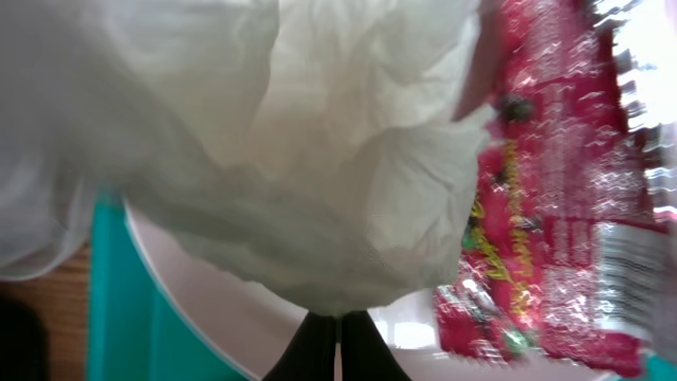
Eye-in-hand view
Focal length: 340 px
Question: Does the spot at (260, 195) or the spot at (599, 271) sit farther from the camera?
Answer: spot at (260, 195)

Question: Does the spot at (595, 29) or the crumpled white paper napkin at pixel (296, 138) sit farther from the camera?
Answer: crumpled white paper napkin at pixel (296, 138)

Question: At what distance from the camera does the spot at (479, 255) appear in inches? Digits only.
Answer: 4.1

Question: What's the depth of the spot at (234, 61) in this frame in inches? Digits only.
Answer: 4.4

